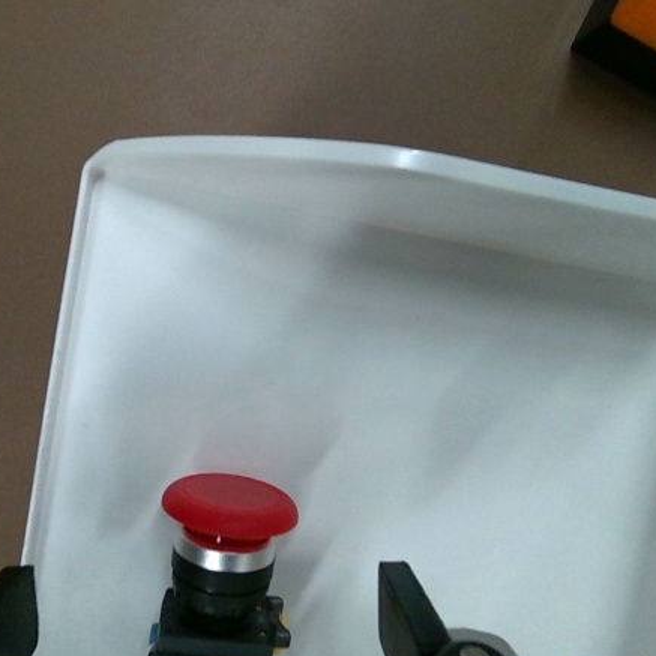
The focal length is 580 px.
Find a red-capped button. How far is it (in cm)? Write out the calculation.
Position in the image: (227, 506)
Endpoints: (162, 504), (298, 516)
Span in the image = √((298 - 162)² + (516 - 504)²) = 137 px
True span ≈ 3.7 cm
Distance from the camera = focal length · true span / span in the image = 580 · 3.7 / 137 = 15.7 cm
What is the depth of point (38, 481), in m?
0.18
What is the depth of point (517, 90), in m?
0.32
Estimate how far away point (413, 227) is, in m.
0.17
